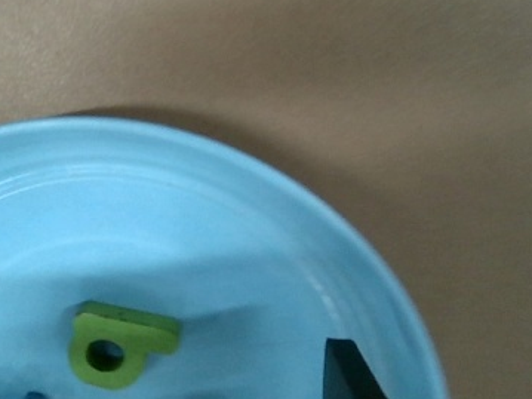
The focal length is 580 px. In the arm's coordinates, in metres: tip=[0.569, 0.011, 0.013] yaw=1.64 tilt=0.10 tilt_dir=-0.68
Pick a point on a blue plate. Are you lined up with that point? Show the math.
Blue plate: pixel (111, 141)
Where the gripper would land: (156, 359)
Offset right in the image ≈ -0.008 m
Offset up in the image ≈ 0.066 m
Image right, in the arm's axes = (cos(yaw), sin(yaw)) = (cos(1.64), sin(1.64)) = (-0.069, 0.998)
Image up, in the arm's axes = (-sin(yaw), cos(yaw)) = (-0.998, -0.069)
Move = offset right * image right + offset up * image up = -0.008 * (-0.069, 0.998) + 0.066 * (-0.998, -0.069) = (-0.065, -0.013) m
Goal = tip + move = (0.569, 0.011) + (-0.065, -0.013) = (0.504, -0.002) m
Length of the move = sqrt((-0.065)^2 + (-0.013)^2) = 0.066 m
Lined up (within 0.02 m)? 0.066 >= 0.02, so no
